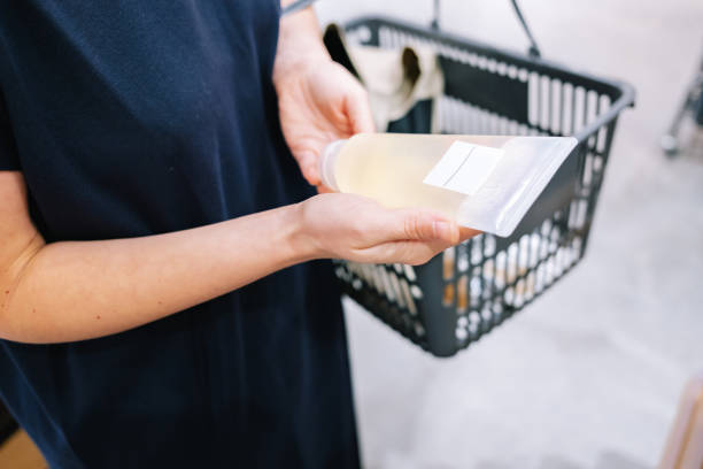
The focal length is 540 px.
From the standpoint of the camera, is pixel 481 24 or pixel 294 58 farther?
pixel 481 24

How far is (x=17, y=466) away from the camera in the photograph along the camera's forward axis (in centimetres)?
68

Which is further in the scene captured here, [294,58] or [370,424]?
[370,424]

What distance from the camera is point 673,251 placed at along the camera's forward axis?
4.67 ft

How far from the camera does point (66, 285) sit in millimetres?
475

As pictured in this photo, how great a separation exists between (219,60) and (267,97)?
0.14 meters

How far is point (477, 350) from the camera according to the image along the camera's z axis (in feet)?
4.17

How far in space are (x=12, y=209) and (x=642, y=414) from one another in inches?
45.3

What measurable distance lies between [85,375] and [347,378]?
1.30 ft

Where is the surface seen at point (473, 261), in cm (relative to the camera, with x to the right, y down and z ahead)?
(14, 3, 64)

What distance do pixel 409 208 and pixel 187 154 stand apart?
223 millimetres

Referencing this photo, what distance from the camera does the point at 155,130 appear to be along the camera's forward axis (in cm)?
49

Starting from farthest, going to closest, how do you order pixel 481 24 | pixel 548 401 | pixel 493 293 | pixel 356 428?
1. pixel 481 24
2. pixel 548 401
3. pixel 356 428
4. pixel 493 293

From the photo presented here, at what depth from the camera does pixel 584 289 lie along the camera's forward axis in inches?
53.8

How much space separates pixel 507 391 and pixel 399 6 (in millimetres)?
1594

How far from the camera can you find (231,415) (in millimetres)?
722

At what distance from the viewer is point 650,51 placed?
88.5 inches

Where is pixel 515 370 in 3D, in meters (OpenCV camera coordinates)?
(0.37, 0.30, 1.22)

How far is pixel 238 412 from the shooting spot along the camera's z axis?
2.36 feet

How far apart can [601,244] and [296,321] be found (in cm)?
105

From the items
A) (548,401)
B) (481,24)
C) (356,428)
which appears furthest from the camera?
(481,24)

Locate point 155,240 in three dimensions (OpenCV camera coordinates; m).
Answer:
(-0.18, 0.01, 0.50)

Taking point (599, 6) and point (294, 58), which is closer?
point (294, 58)
